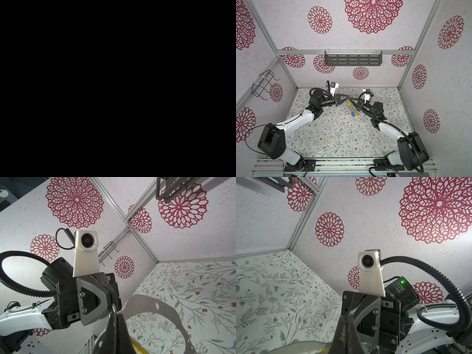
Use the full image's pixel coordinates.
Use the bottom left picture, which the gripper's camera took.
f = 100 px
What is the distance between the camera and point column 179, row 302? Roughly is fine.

around 43 cm

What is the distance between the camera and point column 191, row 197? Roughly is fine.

around 39 cm

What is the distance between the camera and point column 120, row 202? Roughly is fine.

around 70 cm

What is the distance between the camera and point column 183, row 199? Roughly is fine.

around 41 cm

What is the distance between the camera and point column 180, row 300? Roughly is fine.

around 43 cm

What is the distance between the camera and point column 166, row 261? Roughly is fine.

around 74 cm

